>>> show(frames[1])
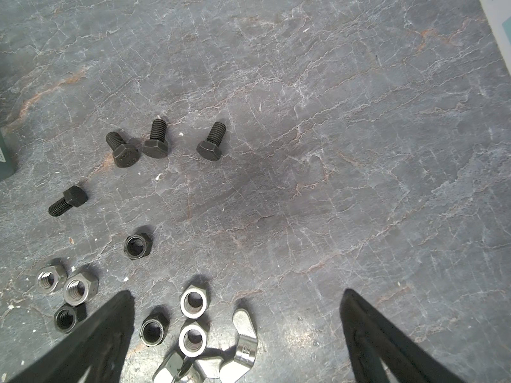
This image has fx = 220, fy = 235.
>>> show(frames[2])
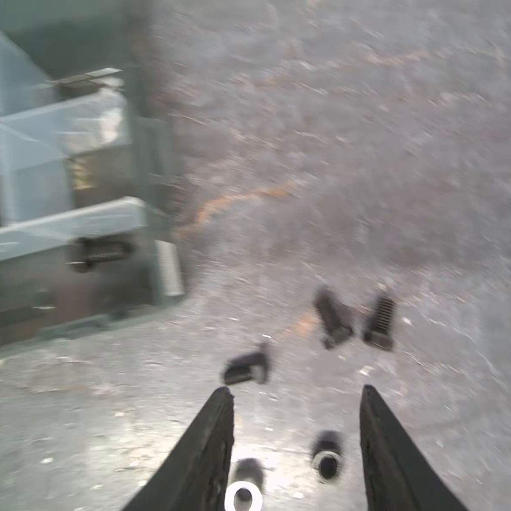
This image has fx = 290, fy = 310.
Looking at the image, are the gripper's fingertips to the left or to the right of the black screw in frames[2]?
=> Left.
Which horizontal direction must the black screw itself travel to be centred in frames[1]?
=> Right.
